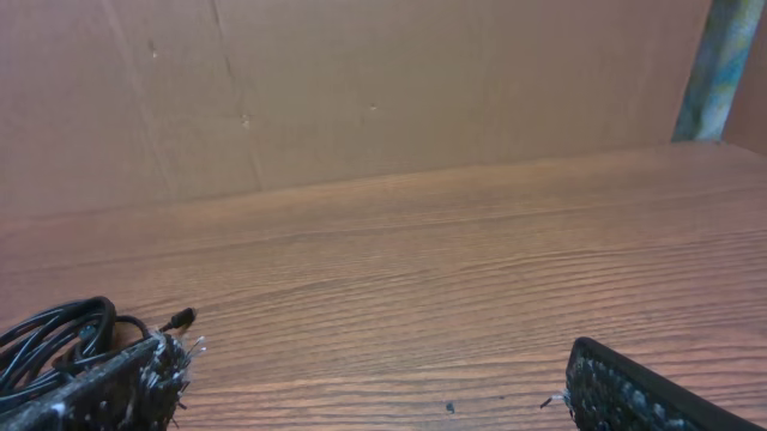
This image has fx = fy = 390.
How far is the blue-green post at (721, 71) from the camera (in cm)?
57.7
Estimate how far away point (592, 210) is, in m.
0.47
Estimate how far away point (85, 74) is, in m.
0.54
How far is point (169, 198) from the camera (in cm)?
62.8
